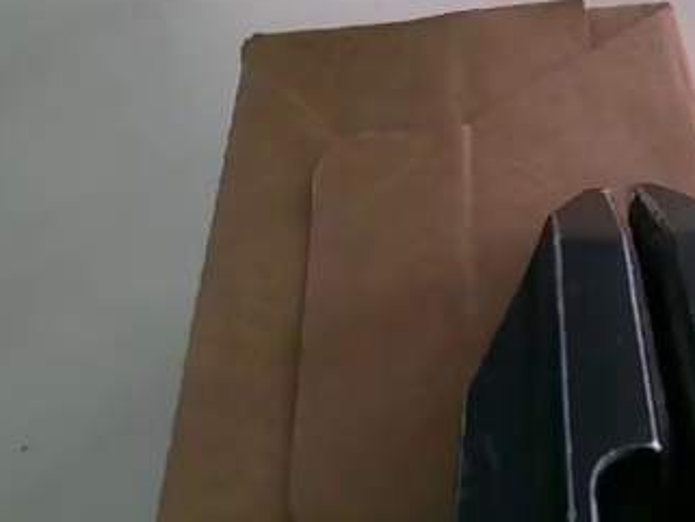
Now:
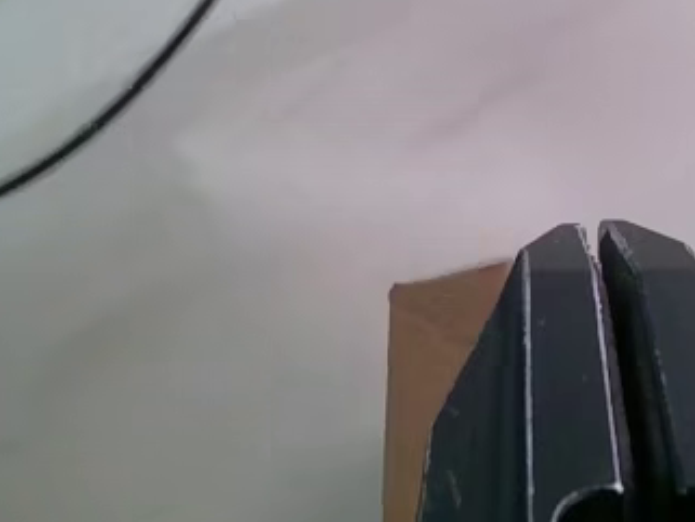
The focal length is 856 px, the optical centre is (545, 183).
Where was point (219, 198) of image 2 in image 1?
out of view
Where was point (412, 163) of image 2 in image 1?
out of view
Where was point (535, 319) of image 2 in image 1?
on the gripper
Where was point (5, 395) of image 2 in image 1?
out of view
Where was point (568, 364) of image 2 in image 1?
on the gripper
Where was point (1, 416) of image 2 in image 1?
out of view
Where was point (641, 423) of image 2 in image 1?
on the gripper
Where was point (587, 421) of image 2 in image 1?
on the gripper
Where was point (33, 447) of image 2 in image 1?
out of view
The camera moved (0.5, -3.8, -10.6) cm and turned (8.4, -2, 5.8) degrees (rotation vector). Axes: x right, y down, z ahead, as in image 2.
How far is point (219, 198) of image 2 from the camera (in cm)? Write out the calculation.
Match in image 1: out of view, so can't triangulate
Depth: about 38.0 cm
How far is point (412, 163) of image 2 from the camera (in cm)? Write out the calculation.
Match in image 1: out of view, so can't triangulate
Depth: about 38.0 cm
